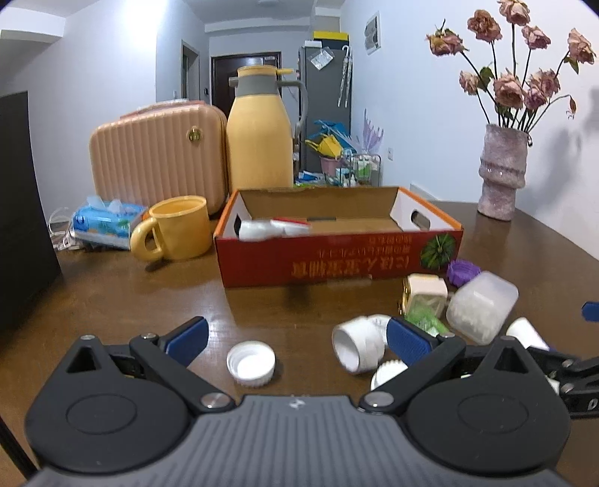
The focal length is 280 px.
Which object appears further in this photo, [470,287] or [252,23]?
[252,23]

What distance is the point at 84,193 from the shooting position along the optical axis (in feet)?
8.09

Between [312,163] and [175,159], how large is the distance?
273.6 centimetres

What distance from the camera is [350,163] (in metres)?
2.05

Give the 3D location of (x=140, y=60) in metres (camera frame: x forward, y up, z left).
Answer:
(1.944, 1.859, 1.549)

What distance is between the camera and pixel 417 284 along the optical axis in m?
0.28

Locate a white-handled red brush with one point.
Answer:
(273,229)

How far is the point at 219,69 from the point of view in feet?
12.63

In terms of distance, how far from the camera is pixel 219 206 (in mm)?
555

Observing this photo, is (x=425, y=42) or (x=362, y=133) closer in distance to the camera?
(x=425, y=42)

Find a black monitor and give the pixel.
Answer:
(23, 210)

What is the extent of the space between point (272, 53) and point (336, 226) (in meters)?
4.60

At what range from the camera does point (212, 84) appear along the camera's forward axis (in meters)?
3.97

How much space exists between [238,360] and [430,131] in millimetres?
1499

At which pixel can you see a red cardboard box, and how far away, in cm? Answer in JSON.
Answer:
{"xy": [337, 259], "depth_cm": 33.5}

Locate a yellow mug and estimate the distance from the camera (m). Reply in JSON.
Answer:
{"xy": [180, 232], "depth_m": 0.389}

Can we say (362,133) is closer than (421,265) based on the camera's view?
No

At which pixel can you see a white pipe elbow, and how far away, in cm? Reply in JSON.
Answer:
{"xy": [359, 348], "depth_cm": 20.5}

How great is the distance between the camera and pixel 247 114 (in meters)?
0.48

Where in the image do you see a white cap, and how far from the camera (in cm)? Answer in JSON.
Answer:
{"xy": [251, 363], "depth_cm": 22.1}

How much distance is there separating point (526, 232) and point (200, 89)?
4.32 meters

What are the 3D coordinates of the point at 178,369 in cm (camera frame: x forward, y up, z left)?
(7.1, -3.5, 3.5)

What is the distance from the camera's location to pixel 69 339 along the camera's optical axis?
236mm
